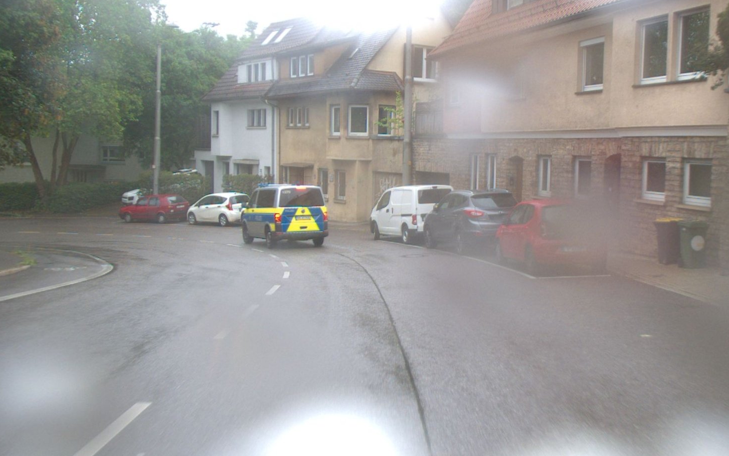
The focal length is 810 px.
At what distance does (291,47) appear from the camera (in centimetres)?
4319

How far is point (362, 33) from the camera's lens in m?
39.6

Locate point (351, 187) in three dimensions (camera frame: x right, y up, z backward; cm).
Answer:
(-60, 177, -3718)

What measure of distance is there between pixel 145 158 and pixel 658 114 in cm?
4305

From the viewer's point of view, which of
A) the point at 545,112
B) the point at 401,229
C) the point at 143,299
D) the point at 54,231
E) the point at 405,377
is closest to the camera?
the point at 405,377

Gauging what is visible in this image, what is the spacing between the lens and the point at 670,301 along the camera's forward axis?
1162 centimetres

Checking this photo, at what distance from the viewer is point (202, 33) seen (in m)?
55.2

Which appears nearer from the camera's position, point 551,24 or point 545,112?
point 551,24

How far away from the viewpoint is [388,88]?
36161 millimetres

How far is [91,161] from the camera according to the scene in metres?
63.4

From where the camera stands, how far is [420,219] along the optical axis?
2572cm

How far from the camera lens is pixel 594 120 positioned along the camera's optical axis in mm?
21106

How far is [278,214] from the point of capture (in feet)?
84.1

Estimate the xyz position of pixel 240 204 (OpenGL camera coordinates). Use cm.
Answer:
(-593, 106, -3909)

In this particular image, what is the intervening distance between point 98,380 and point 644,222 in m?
14.7

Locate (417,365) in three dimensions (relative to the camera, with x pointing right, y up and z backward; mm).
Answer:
(499, -1240, -7614)

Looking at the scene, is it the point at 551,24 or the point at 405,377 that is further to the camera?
the point at 551,24

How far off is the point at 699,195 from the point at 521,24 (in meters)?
9.17

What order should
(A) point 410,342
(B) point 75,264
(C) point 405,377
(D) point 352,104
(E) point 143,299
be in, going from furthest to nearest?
(D) point 352,104 → (B) point 75,264 → (E) point 143,299 → (A) point 410,342 → (C) point 405,377

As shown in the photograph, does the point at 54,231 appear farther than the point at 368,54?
Yes

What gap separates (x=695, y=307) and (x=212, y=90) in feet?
139

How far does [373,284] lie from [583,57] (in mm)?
10621

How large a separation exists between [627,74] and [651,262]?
4652mm
